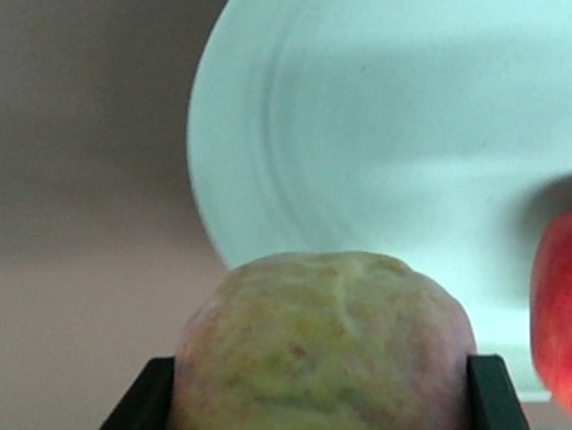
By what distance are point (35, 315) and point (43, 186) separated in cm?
8.1

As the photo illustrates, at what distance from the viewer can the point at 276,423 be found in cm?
14.2

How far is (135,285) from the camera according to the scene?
319mm

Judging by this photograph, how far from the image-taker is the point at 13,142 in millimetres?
273

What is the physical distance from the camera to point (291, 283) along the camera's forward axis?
162 mm

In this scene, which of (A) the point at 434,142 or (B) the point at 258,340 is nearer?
(B) the point at 258,340

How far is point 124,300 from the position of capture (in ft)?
1.072

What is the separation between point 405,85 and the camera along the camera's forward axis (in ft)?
0.744

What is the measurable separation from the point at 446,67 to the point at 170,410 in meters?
0.131

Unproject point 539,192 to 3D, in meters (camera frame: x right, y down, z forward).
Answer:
(0.091, -0.008, 0.248)

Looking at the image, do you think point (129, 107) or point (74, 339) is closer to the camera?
point (129, 107)

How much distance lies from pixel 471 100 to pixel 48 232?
7.06 inches

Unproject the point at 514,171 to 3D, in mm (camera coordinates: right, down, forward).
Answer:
(80, -15, 243)

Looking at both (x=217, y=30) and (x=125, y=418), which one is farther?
(x=217, y=30)

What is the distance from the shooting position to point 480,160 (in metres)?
0.242

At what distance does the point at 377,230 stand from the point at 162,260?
93mm

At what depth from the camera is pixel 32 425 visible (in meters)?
0.406

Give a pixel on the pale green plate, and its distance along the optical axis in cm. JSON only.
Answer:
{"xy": [515, 54], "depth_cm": 21.3}
